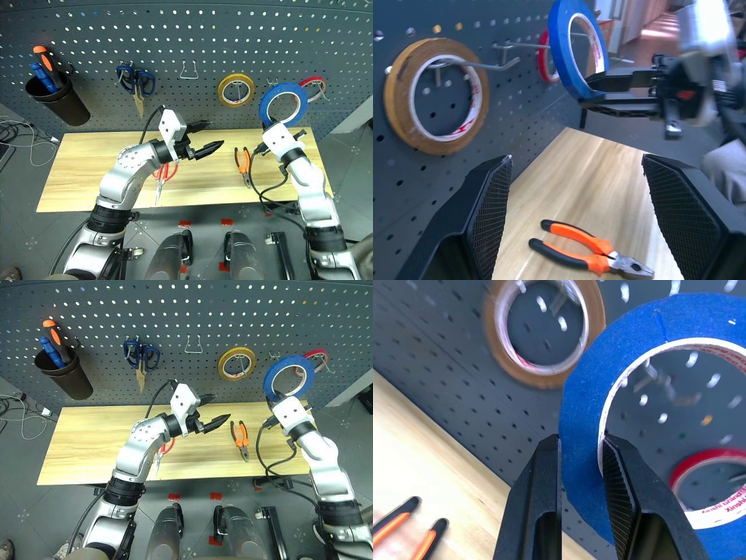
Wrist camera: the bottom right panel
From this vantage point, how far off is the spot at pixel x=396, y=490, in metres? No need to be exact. 0.24 metres
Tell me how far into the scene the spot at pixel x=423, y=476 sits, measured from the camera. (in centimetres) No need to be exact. 26 centimetres
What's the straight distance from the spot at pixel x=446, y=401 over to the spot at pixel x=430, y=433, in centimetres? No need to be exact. 5 centimetres
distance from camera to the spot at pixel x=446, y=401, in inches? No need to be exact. 12 inches
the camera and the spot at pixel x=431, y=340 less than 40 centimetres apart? yes
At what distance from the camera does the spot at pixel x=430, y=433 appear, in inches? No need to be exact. 12 inches
